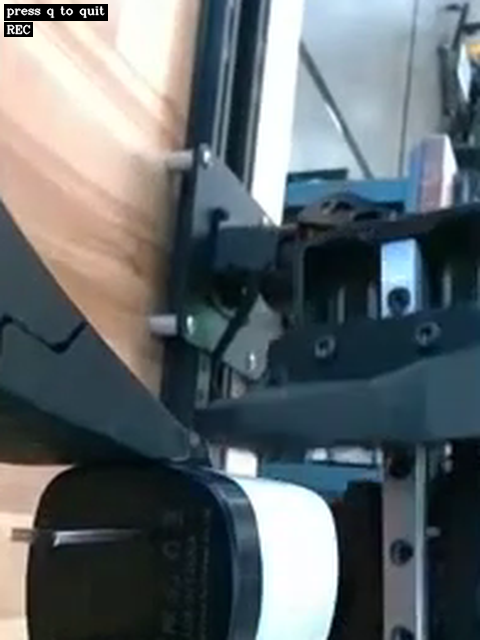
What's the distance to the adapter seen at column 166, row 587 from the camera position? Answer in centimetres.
8.9
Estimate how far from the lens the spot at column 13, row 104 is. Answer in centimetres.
40.6
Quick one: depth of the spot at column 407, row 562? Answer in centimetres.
17.3
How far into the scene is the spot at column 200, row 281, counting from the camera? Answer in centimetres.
53.7
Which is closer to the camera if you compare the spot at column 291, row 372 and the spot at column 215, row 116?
spot at column 291, row 372
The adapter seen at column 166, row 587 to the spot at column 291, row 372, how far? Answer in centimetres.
10.2
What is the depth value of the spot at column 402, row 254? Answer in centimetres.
19.3
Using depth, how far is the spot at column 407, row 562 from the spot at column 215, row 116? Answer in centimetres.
44.4
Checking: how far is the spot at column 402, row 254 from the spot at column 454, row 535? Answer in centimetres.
6.7
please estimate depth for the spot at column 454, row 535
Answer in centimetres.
17.6
